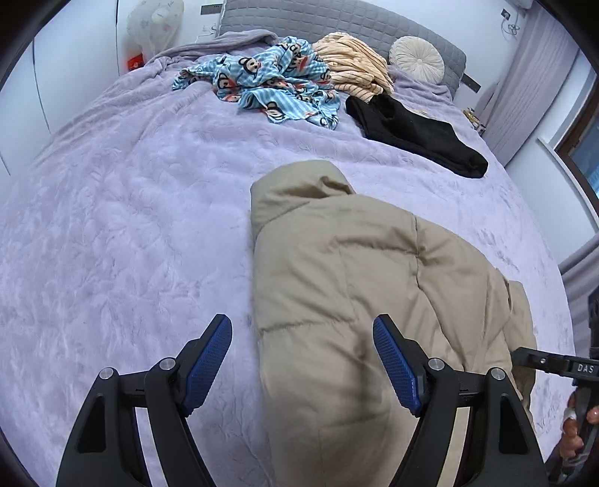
1. What distance is there between the surface at (x=456, y=263) and the surface at (x=108, y=261)?
Options: 37.9 cm | 56.5 cm
37.9 cm
2. How much farther than the surface at (x=373, y=409) is the surface at (x=462, y=123) from the camera?
Options: 39.9 cm | 137.0 cm | 21.6 cm | 74.0 cm
74.0 cm
3. How much distance lies between the surface at (x=159, y=414) and the surface at (x=451, y=93), point to point?
Options: 195.8 cm | 87.7 cm | 131.0 cm
195.8 cm
4. Compute the norm of the vector from the surface at (x=373, y=409) to the surface at (x=315, y=80).
Options: 40.4 cm | 79.5 cm
79.5 cm
5. Estimate depth: the surface at (x=315, y=80).
Options: 23.8 cm | 37.2 cm | 90.9 cm | 58.1 cm
58.1 cm
6. I'd like to know how much farther the surface at (x=108, y=261) is than the surface at (x=159, y=414) from where the camera is.
Options: 16.8 cm | 24.6 cm
16.8 cm
7. the depth at the surface at (x=451, y=93)?
Options: 24.3 cm | 110.2 cm | 51.8 cm
110.2 cm
8. What's the z-distance of the surface at (x=456, y=263) from the camera?
Options: 17.3 cm | 31.2 cm | 9.6 cm
17.3 cm
